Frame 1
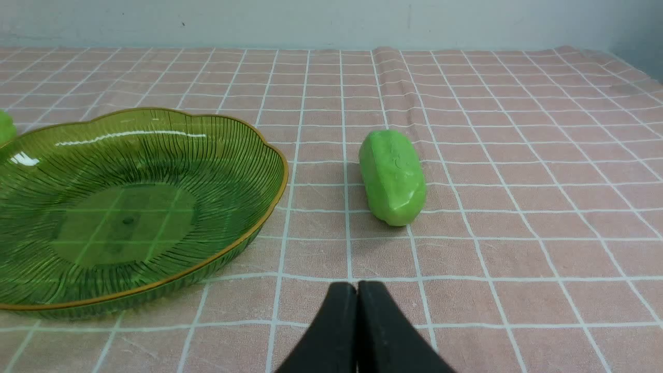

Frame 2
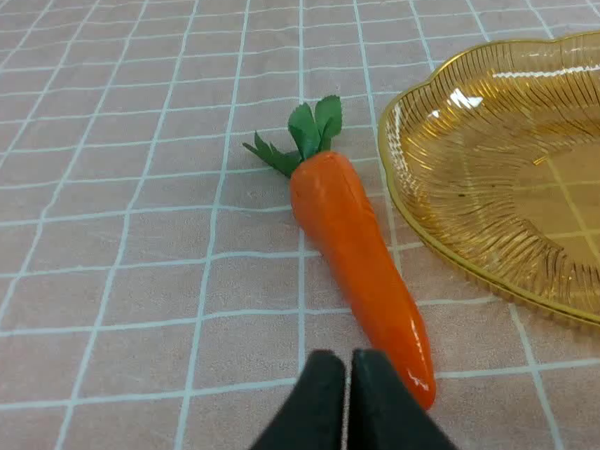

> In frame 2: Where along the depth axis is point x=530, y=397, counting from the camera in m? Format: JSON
{"answer_m": 0.235}
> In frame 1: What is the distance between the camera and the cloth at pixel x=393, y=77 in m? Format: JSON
{"answer_m": 0.632}
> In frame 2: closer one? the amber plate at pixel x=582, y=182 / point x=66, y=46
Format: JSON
{"answer": "amber plate at pixel x=582, y=182"}
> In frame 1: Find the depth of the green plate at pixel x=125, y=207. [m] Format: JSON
{"answer_m": 0.384}
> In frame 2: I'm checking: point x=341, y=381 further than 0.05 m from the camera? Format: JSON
{"answer": true}
